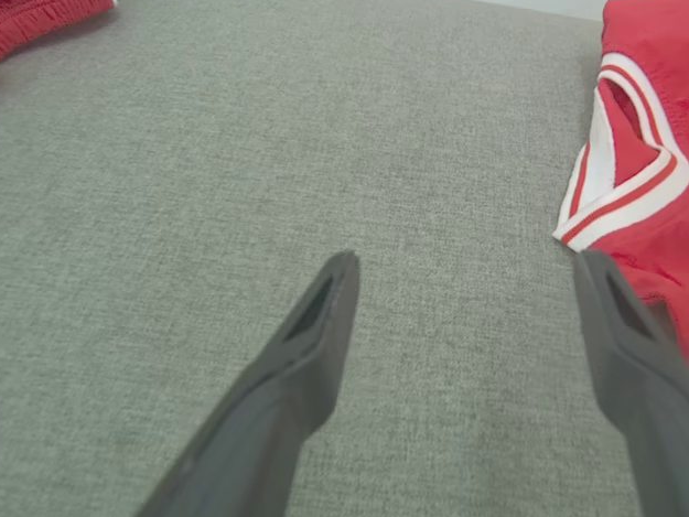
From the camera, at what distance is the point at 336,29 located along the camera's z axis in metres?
0.324

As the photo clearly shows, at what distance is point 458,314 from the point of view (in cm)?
17.8

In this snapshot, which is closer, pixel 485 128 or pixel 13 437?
pixel 13 437

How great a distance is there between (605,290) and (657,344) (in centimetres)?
1.5

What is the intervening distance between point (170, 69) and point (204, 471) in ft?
0.830

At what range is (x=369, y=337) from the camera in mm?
175

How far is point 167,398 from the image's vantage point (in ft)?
0.551

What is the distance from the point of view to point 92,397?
170 mm

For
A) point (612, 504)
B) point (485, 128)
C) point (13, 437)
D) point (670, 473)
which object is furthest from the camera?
point (485, 128)

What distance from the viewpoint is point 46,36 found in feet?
1.018

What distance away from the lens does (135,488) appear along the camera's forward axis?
6.06 inches

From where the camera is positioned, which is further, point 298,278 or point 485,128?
point 485,128

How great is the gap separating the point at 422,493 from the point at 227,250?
106 mm

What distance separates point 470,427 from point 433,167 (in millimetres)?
114

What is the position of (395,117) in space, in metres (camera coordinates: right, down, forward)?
(0.024, -0.067, 0.251)

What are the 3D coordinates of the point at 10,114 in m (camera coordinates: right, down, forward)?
(-0.141, -0.062, 0.257)

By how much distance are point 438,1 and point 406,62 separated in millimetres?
120

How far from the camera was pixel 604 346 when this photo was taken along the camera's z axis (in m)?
0.078

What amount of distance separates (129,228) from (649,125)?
21.9 cm

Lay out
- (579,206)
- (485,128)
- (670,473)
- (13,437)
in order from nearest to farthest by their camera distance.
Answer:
(670,473)
(13,437)
(579,206)
(485,128)

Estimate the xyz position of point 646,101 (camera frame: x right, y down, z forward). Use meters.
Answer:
(0.140, -0.074, 0.225)

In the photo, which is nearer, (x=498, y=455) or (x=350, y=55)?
(x=498, y=455)

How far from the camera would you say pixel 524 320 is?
175 mm
